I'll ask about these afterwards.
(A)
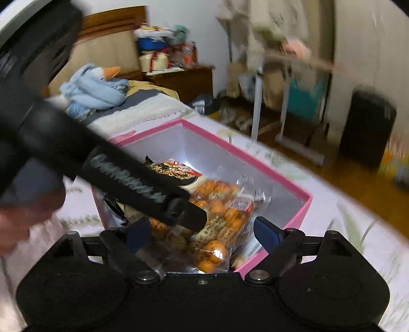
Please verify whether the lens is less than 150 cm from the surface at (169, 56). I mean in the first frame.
Yep.
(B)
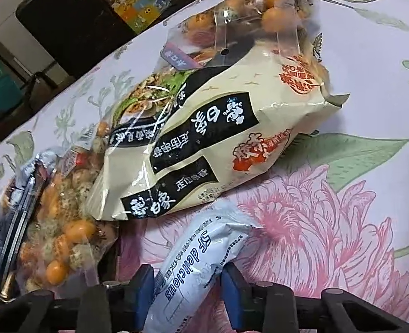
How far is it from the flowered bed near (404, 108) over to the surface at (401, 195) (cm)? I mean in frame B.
5.4 cm.
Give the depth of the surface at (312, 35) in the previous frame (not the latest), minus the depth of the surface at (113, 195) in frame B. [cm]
83.2 cm.
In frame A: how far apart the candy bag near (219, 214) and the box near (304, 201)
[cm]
10.4 cm.
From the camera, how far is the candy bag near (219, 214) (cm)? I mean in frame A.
19.1 cm.
